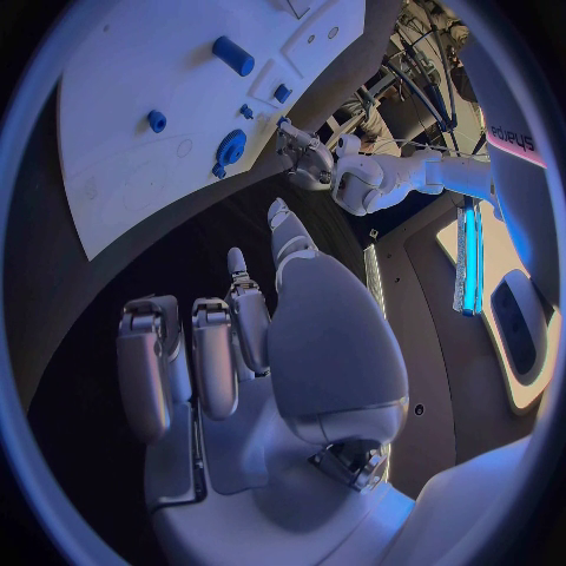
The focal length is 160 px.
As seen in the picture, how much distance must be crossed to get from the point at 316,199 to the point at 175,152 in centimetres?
199.1

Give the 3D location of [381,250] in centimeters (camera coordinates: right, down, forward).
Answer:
(163.4, -41.3, 220.8)

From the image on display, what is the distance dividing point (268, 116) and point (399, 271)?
207.3 cm

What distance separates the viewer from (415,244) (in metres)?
1.659

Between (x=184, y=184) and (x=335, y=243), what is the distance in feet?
5.997

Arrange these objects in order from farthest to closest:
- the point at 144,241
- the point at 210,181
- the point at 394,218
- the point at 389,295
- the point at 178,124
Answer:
the point at 394,218 > the point at 389,295 > the point at 210,181 > the point at 144,241 > the point at 178,124

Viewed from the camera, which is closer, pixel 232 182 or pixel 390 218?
pixel 232 182

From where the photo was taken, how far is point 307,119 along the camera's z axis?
1.285ft

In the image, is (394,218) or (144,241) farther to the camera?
(394,218)

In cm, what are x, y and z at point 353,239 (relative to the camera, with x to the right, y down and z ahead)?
(121.7, -56.5, 241.0)

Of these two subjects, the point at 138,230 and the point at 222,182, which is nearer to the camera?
the point at 138,230

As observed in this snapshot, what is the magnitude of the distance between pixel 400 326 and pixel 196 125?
1728mm

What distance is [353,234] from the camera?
251.0 centimetres

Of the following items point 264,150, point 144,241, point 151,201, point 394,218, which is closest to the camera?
point 151,201

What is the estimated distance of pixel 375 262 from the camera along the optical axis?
216.8 cm

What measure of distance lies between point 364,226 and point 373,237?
21.3 cm

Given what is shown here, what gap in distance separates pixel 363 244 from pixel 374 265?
20.32 inches

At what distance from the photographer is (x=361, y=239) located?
8.279ft

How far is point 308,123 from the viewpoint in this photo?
426 millimetres

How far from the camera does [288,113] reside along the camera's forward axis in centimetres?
28.8

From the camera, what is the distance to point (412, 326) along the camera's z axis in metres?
1.127

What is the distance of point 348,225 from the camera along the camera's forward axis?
8.135ft

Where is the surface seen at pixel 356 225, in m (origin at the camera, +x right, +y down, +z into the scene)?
(1.337, -0.788, 2.481)
